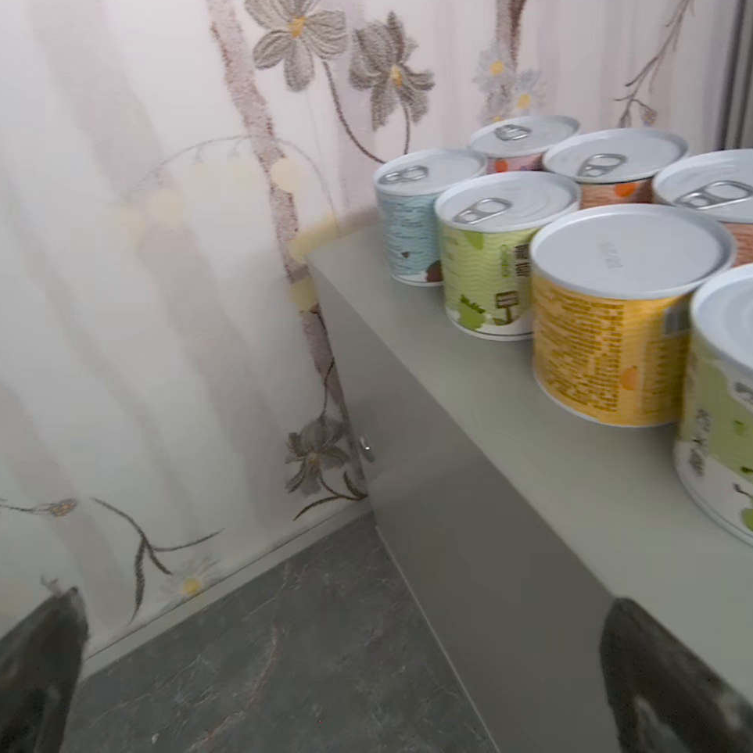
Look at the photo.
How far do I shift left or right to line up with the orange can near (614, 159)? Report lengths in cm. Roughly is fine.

16 to the right

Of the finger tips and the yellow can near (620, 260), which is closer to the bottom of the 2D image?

The finger tips.

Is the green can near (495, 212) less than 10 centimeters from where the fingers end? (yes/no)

No.

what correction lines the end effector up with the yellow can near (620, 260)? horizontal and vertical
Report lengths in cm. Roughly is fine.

12 to the right; 1 up

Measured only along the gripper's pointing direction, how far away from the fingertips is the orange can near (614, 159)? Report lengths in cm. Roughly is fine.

24

